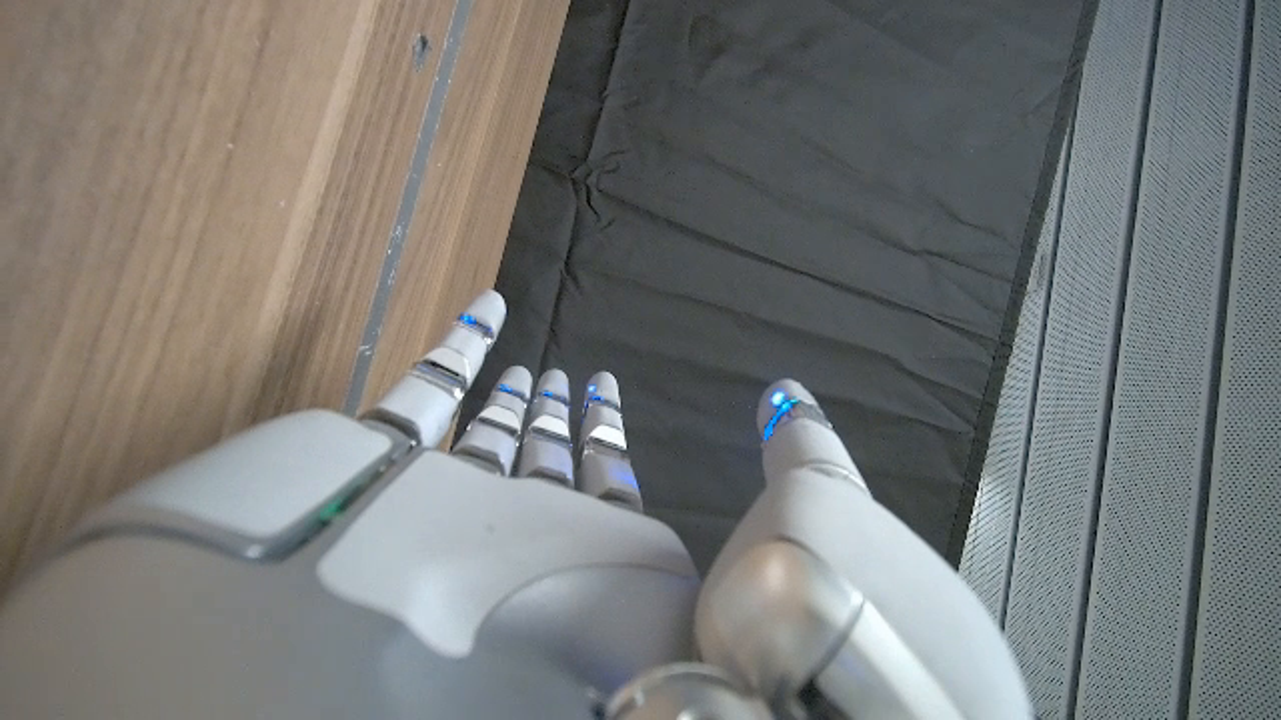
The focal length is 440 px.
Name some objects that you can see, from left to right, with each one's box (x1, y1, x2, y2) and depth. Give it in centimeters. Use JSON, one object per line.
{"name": "black fabric sheet", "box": [478, 0, 1083, 568], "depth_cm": 67.0}
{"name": "grey perforated metal panel", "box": [959, 142, 1067, 622], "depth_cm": 141.7}
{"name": "grey perforated metal panel", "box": [1005, 0, 1157, 716], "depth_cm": 123.6}

